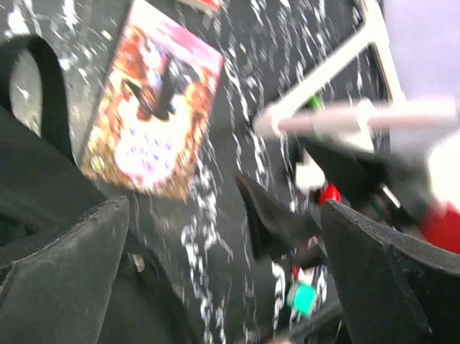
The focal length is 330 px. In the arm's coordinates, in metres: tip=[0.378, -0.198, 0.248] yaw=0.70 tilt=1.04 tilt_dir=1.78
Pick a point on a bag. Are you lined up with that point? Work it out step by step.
Bag: pixel (4, 189)
Going straight down, the gripper lands at: (95, 183)
Gap right in the picture ≈ -0.072 m
Gap up in the picture ≈ 0.000 m
Picture right, in the arm's axes = (cos(yaw), sin(yaw)) = (cos(0.70), sin(0.70)) = (0.765, 0.644)
Picture up, in the arm's axes = (-sin(yaw), cos(yaw)) = (-0.644, 0.765)
Move = gap right · picture right + gap up · picture up = -0.072 · (0.765, 0.644) + 0.000 · (-0.644, 0.765) = (-0.055, -0.046) m
Goal = tip + move = (0.378, -0.198) + (-0.055, -0.046) = (0.323, -0.244) m
Length of the move = √((-0.055)² + (-0.046)²) = 0.072 m
Lined up (within 0.02 m)? 0.072 ≥ 0.02, so no
